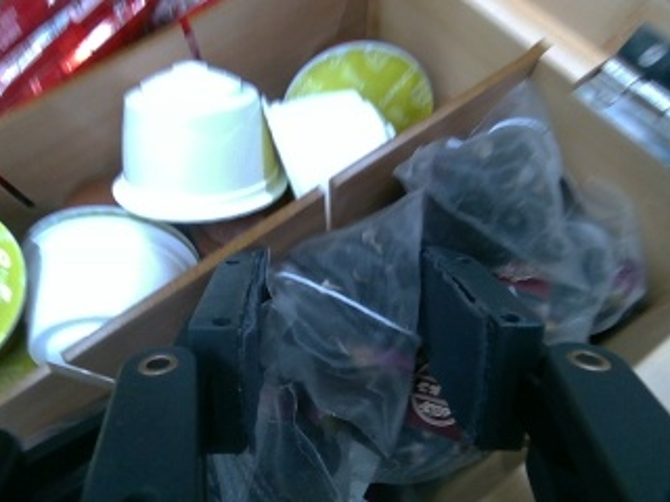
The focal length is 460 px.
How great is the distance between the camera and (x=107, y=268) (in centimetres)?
11.5

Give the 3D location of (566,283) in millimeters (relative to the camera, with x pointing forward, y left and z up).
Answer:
(102, -50, -7)

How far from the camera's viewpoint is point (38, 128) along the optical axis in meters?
0.12

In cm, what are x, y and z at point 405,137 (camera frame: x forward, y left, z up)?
(11.0, -1.7, 2.7)

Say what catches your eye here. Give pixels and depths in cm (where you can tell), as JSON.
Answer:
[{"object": "capsules", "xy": [191, 143], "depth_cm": 11.5}, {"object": "divider", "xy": [181, 293]}]

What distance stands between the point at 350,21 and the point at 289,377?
13.1cm

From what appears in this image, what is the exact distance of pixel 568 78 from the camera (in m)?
0.12

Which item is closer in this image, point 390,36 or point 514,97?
point 514,97

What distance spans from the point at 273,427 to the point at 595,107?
0.11 meters

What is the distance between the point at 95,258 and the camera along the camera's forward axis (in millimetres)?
115

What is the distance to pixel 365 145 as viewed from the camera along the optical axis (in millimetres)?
126

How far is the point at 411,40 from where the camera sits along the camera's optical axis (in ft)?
0.51

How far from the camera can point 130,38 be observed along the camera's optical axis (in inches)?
5.21

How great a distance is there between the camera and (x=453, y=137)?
11.5cm

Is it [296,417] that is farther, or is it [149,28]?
[149,28]

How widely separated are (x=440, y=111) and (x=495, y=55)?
0.114 feet

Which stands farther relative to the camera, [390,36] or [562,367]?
[390,36]

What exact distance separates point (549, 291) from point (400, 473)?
0.05 meters
